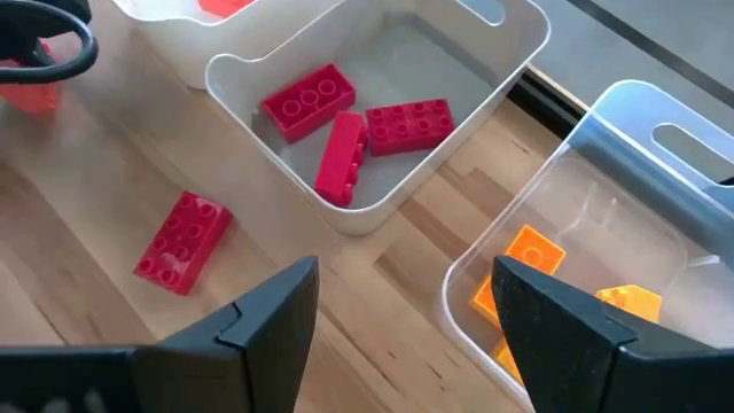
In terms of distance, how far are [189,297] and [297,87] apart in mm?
172

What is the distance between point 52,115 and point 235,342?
0.348 metres

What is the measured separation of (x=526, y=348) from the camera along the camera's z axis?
85 millimetres

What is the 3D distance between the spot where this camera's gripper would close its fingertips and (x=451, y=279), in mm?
168

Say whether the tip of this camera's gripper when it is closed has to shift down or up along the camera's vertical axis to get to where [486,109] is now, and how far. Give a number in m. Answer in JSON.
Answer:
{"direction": "up", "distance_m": 0.085}

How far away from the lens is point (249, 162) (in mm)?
291

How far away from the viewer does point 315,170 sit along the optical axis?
0.290 m

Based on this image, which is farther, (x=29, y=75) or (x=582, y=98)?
(x=582, y=98)

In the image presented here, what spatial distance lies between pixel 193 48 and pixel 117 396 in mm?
283

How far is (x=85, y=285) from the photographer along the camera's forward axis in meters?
0.253

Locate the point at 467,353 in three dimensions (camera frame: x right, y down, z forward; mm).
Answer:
(62, 99, 251)

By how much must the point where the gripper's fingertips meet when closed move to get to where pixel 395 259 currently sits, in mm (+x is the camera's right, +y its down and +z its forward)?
(4, 19, 161)

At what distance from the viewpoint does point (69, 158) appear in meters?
0.285

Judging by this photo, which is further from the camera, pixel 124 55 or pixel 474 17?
pixel 124 55

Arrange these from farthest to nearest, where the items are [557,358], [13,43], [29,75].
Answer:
[13,43]
[29,75]
[557,358]

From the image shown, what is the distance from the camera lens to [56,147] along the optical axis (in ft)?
0.943

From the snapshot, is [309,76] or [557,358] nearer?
[557,358]

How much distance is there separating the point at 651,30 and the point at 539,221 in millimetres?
1764

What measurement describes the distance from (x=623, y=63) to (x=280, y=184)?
166.0 centimetres

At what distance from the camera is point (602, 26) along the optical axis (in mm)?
1510

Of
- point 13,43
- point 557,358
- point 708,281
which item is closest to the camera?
point 557,358

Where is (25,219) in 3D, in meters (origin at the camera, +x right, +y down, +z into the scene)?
(-0.253, 0.008, 0.267)

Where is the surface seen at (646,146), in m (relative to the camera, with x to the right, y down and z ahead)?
(0.187, -0.043, 0.255)

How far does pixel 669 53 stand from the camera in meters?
1.481

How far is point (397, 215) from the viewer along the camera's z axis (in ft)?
0.923

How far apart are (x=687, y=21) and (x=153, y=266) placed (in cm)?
211.5

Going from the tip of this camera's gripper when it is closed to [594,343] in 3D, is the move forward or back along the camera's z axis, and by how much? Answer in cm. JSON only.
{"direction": "back", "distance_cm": 4.6}
